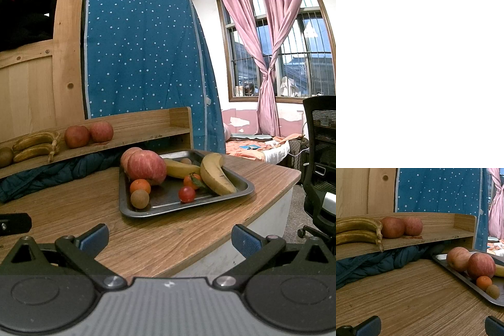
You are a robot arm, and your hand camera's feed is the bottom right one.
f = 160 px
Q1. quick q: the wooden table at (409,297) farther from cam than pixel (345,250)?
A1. No

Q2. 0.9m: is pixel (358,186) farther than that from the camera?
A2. No

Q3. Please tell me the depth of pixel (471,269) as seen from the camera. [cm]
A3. Around 33.5cm

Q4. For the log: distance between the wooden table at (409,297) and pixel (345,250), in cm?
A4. Around 17.8cm

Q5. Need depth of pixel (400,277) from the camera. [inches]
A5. Around 14.3in

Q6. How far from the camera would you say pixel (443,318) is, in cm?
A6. Around 22.3cm

